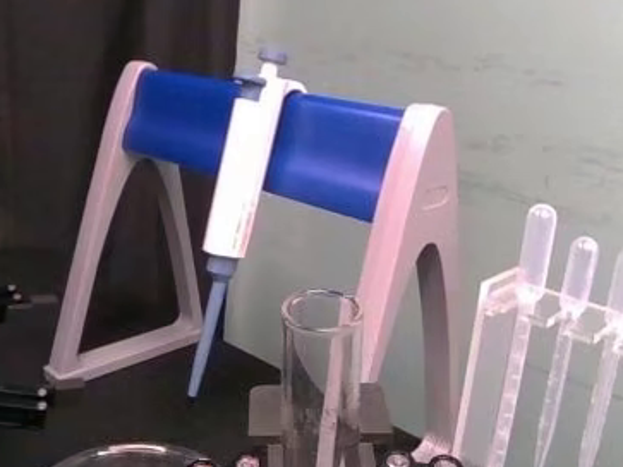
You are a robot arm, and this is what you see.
how far the spot at pixel column 229, row 320 from the tube seen at column 321, row 363
In cm, please. No need to be exact. Format: JSON
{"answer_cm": 100}
